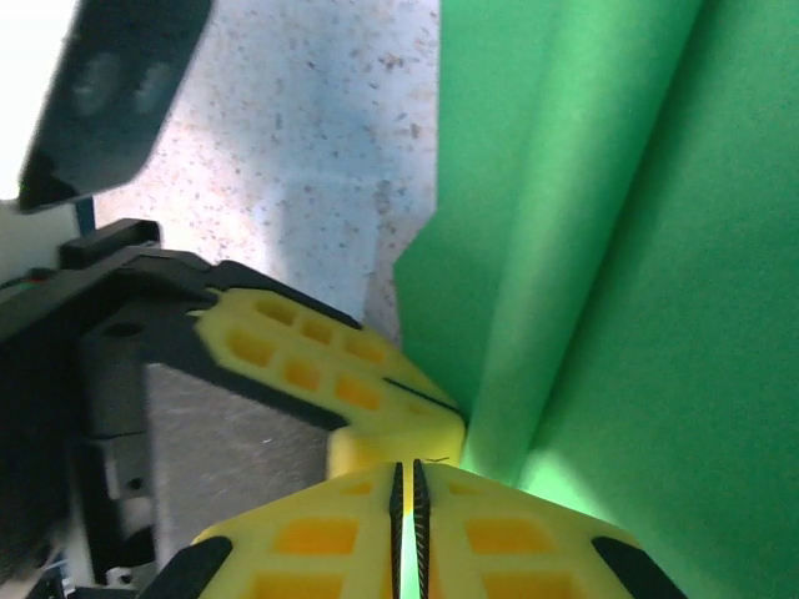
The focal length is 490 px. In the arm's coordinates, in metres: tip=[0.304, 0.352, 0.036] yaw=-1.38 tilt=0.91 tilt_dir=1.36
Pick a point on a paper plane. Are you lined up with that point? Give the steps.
Paper plane: pixel (624, 250)
Spot straight below the gripper: (485, 452)
Offset right in the picture ~ 0.027 m
Offset up in the picture ~ 0.045 m
Picture right, in the arm's axes = (cos(yaw), sin(yaw)) = (cos(-1.38), sin(-1.38)) = (0.190, -0.982)
Picture up, in the arm's axes = (-sin(yaw), cos(yaw)) = (0.982, 0.190)
Move = offset right * picture right + offset up * picture up = 0.027 * (0.190, -0.982) + 0.045 * (0.982, 0.190) = (0.049, -0.018) m
Goal = tip + move = (0.304, 0.352) + (0.049, -0.018) = (0.353, 0.334) m
Length of the move = sqrt(0.049**2 + (-0.018)**2) = 0.052 m
Lined up (within 0.02 m)? 0.052 >= 0.02, so no
